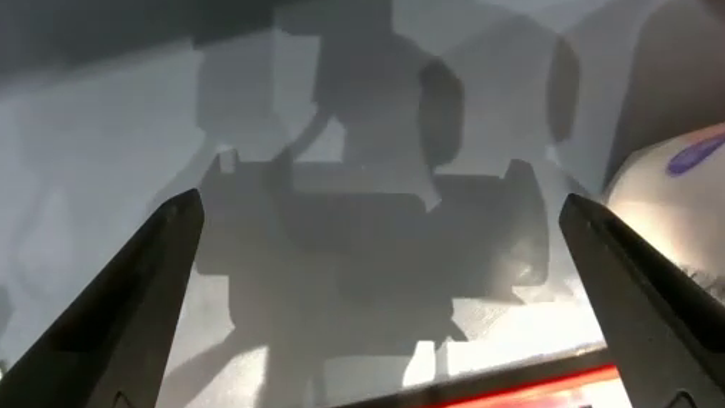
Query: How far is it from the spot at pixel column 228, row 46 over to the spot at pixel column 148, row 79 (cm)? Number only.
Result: 3.1
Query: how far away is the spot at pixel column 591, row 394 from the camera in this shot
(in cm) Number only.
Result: 16.7
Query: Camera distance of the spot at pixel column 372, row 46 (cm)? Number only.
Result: 16.6
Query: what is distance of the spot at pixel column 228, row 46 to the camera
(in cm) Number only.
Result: 16.7
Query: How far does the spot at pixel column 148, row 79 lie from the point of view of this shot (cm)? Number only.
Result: 16.7
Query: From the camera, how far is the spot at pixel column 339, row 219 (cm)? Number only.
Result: 16.5
